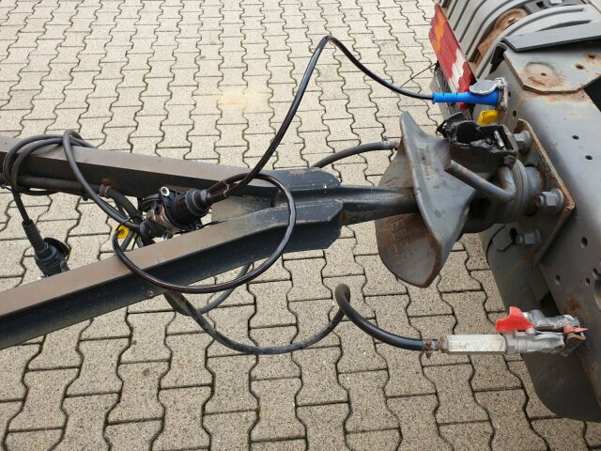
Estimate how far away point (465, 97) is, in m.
0.96
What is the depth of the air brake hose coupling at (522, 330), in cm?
75.5
